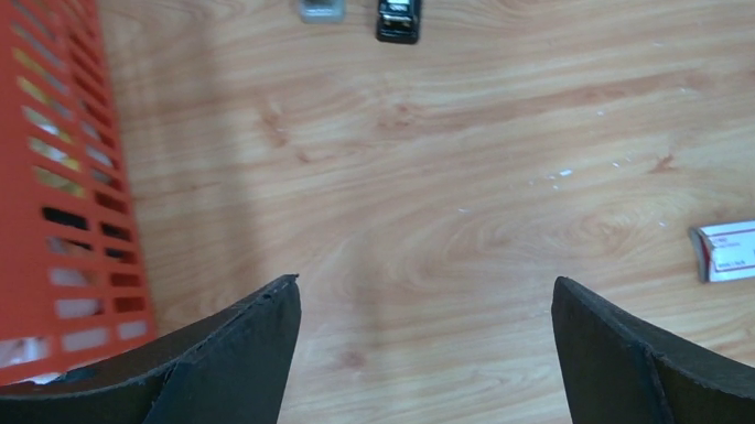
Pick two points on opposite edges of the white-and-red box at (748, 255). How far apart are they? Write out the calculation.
Actual size ≈ 3.8 cm
Endpoints: (743, 222), (751, 276)
Size in the image = √((751 − 743)² + (276 − 222)²) = 55 px
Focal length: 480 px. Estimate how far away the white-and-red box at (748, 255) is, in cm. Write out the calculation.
Distance = focal length × actual size / size in the image = 480 × 3.8 / 55 = 33.2 cm
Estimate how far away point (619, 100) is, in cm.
35.4
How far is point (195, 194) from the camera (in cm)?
32.3
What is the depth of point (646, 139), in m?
0.350
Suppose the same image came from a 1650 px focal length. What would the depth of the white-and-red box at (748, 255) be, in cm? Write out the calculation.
Distance = focal length × actual size / size in the image = 1650 × 3.8 / 55 = 114.0 cm
